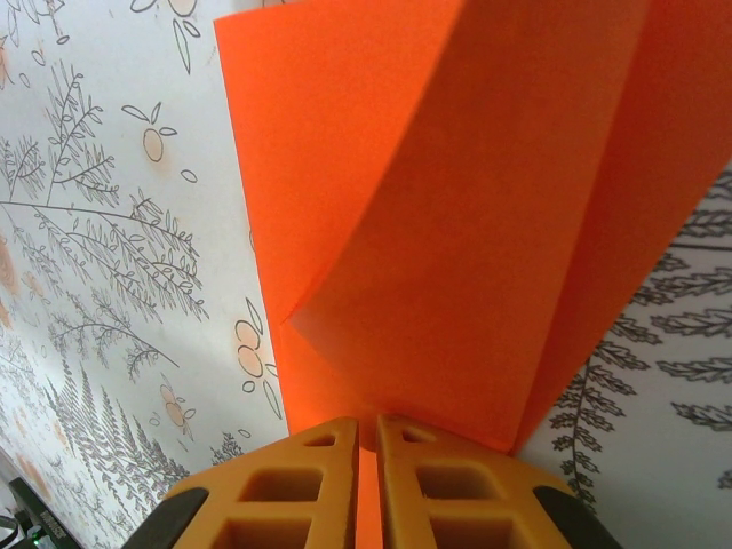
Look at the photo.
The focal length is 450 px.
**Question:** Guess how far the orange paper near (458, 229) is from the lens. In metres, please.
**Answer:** 0.067 metres.

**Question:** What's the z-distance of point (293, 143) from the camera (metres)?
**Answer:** 0.080 metres.

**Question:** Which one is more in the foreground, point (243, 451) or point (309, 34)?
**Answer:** Point (309, 34).

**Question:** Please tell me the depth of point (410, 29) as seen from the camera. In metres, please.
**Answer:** 0.061 metres.

